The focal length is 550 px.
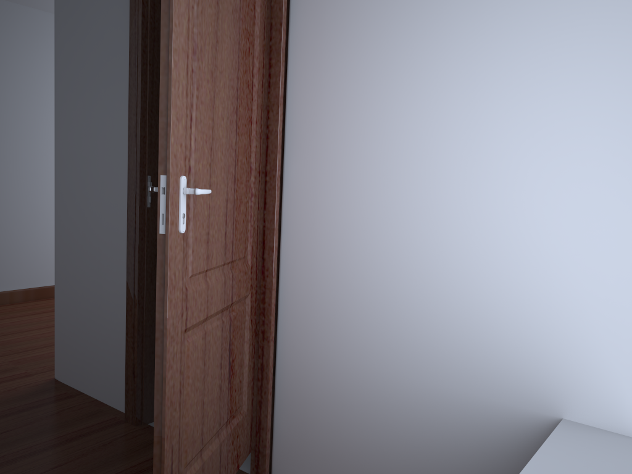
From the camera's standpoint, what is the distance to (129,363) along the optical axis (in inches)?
96.4

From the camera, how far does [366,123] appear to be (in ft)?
5.59

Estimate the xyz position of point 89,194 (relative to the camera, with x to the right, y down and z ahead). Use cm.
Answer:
(-111, -21, 268)

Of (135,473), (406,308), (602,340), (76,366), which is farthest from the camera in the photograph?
(76,366)

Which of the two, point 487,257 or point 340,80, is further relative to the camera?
point 340,80

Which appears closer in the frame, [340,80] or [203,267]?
[203,267]

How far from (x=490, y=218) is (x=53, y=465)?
6.07ft

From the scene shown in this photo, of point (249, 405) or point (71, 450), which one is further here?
point (71, 450)

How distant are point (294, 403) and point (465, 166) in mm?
1017

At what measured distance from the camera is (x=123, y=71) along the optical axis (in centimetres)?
246

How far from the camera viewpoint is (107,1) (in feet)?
8.23

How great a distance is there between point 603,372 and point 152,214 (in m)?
1.83

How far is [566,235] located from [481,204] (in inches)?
9.1

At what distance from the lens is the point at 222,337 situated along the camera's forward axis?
1.66 m

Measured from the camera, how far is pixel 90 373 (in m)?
2.75

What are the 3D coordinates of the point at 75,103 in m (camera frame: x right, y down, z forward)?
(-1.19, -0.66, 2.71)

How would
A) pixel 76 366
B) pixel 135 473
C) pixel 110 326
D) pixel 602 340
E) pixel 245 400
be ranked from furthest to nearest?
1. pixel 76 366
2. pixel 110 326
3. pixel 135 473
4. pixel 245 400
5. pixel 602 340

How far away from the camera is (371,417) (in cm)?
175

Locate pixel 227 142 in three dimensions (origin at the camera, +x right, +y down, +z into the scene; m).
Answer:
(-0.26, -0.28, 1.60)

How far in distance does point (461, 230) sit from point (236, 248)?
2.26ft

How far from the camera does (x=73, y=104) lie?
272 cm

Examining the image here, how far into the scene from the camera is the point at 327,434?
6.09 ft

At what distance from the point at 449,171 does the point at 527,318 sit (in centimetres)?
45
